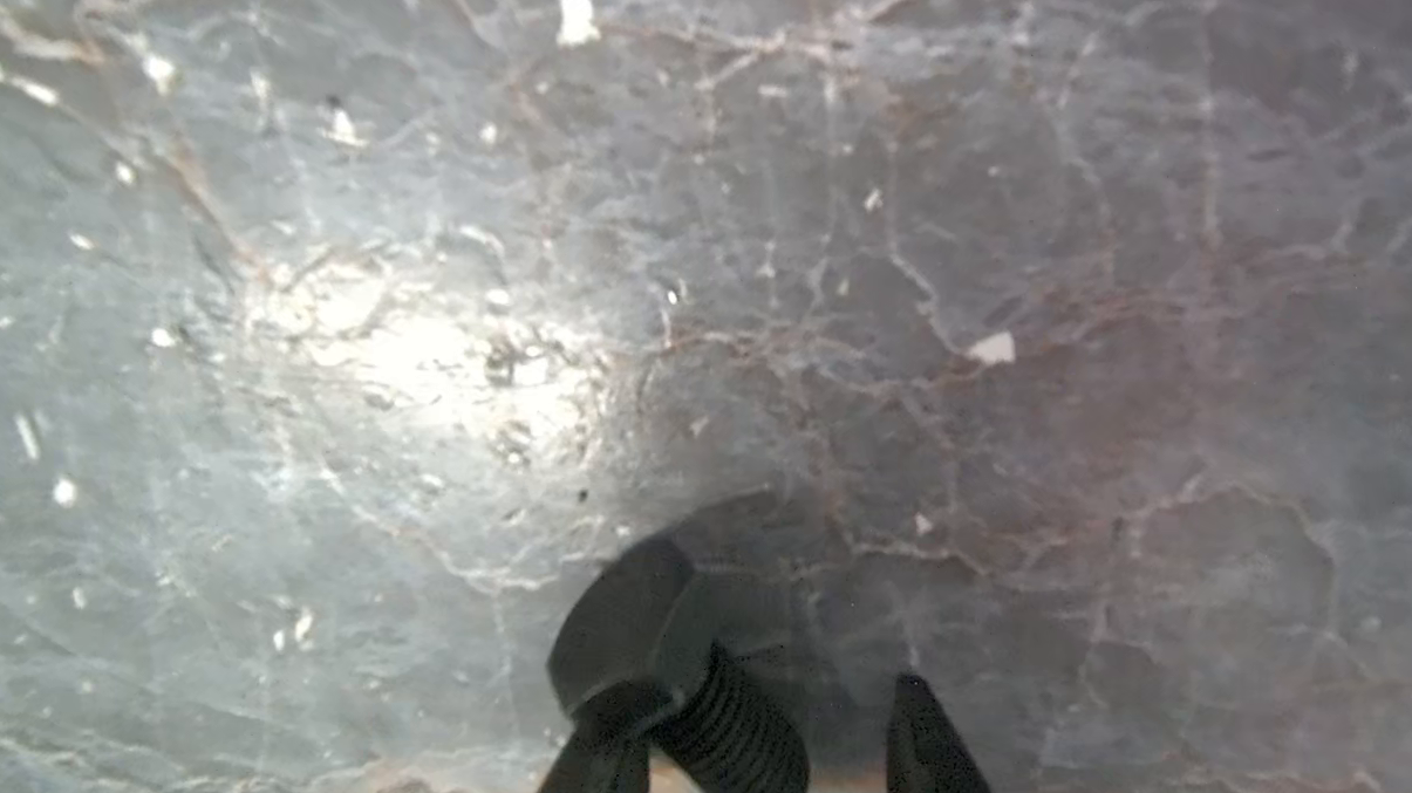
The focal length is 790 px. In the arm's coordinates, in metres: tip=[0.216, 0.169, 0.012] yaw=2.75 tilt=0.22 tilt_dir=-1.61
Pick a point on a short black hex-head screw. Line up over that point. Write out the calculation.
Short black hex-head screw: pixel (668, 677)
Where the gripper would land: (757, 738)
Error right in the image: about -0.009 m
Error up in the image: about 0.015 m
Image right, in the arm's axes = (cos(yaw), sin(yaw)) = (cos(2.75), sin(2.75)) = (-0.924, 0.382)
Image up, in the arm's axes = (-sin(yaw), cos(yaw)) = (-0.382, -0.924)
Move = error right * image right + error up * image up = -0.009 * (-0.924, 0.382) + 0.015 * (-0.382, -0.924) = (0.003, -0.017) m
Goal = tip + move = (0.216, 0.169) + (0.003, -0.017) = (0.219, 0.152) m
Distance to move = sqrt(0.003^2 + (-0.017)^2) = 0.017 m
Lined up before moving (within 0.02 m)? 0.017 < 0.02, so yes
